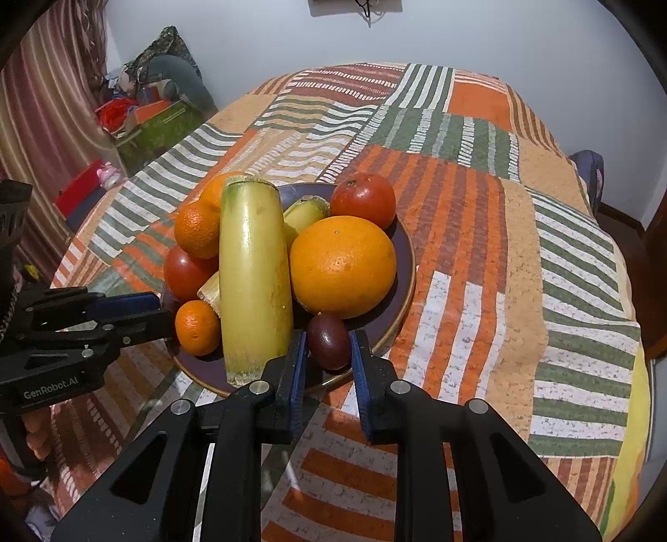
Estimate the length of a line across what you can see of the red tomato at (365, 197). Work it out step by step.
Real size ≈ 4.4 cm
Endpoints: (334, 189), (396, 205)
Size in pixels = √((396 − 334)² + (205 − 189)²) = 64 px
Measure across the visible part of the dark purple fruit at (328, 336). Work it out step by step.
Real size ≈ 3.0 cm
Endpoints: (325, 312), (333, 373)
Size in pixels = √((333 − 325)² + (373 − 312)²) = 62 px
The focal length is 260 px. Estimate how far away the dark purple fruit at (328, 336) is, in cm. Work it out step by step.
Depth = focal length × real size ÷ size in pixels = 260 × 3.0 ÷ 62 = 12.6 cm
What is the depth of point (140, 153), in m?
1.091
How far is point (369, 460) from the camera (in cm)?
10.4
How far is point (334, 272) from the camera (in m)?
0.129
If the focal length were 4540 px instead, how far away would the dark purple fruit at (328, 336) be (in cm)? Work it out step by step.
Depth = focal length × real size ÷ size in pixels = 4540 × 3.0 ÷ 62 = 219.7 cm
